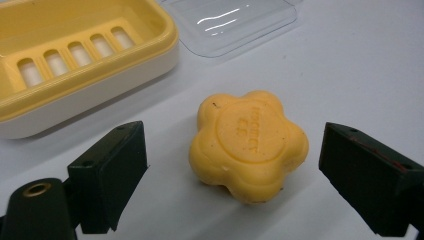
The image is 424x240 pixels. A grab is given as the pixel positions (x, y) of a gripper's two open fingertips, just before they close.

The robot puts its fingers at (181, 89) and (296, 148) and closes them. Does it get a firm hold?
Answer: No

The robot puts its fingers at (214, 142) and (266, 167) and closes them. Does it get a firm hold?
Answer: No

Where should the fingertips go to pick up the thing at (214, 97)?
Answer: [[178, 124], [309, 188]]

